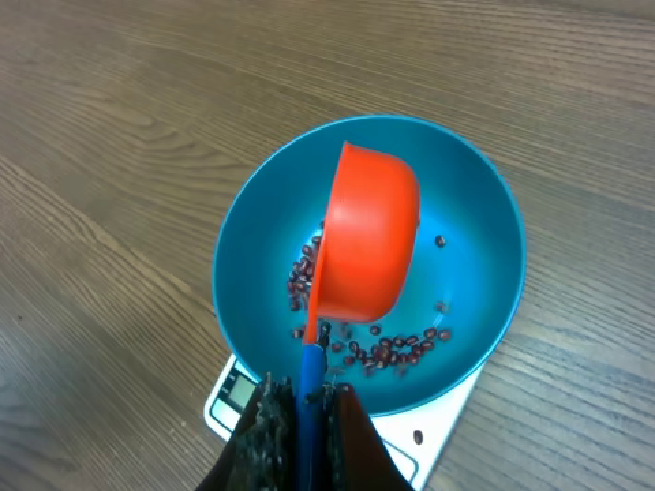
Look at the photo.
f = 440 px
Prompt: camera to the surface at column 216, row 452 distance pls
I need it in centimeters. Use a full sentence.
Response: Relative to the camera, the surface at column 216, row 452 sits at a depth of 31.8 cm.

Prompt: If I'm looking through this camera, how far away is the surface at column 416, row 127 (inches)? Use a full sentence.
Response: From the viewpoint of this photo, the surface at column 416, row 127 is 9.8 in away.

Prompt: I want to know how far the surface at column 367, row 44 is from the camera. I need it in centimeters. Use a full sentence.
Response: The camera is separated from the surface at column 367, row 44 by 42.1 cm.

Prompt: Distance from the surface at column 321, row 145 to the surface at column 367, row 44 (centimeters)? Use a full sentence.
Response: A straight line from the surface at column 367, row 44 to the surface at column 321, row 145 would be 20.1 cm long.

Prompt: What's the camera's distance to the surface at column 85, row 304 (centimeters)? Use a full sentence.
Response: In this image, the depth of the surface at column 85, row 304 is roughly 40.2 cm.

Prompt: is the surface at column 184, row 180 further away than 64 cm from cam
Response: No

